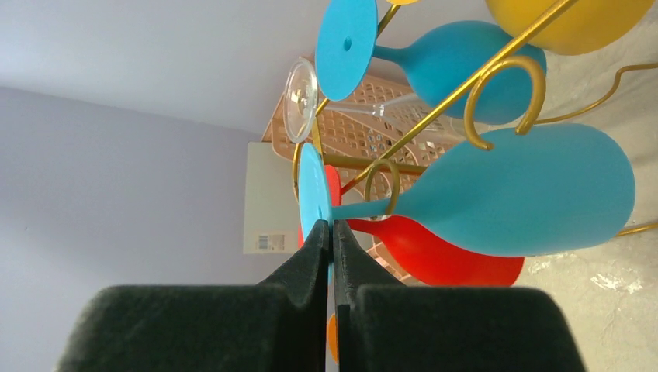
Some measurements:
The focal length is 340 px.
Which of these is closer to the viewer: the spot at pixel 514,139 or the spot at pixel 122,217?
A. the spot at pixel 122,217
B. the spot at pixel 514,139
B.

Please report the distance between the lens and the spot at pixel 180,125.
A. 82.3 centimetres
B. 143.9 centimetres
A.

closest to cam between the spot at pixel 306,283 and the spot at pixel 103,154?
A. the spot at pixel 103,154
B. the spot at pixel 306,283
B.

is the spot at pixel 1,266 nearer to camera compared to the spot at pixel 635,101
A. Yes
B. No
B.

